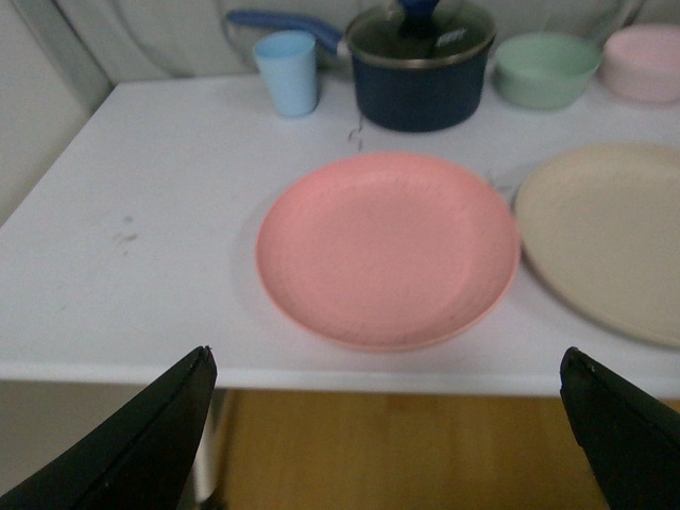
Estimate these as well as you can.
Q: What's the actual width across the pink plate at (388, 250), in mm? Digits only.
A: 224
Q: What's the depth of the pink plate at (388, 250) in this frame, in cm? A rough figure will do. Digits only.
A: 41
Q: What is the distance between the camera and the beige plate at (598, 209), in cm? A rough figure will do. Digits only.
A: 40
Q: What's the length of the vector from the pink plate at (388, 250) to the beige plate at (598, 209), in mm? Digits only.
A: 202
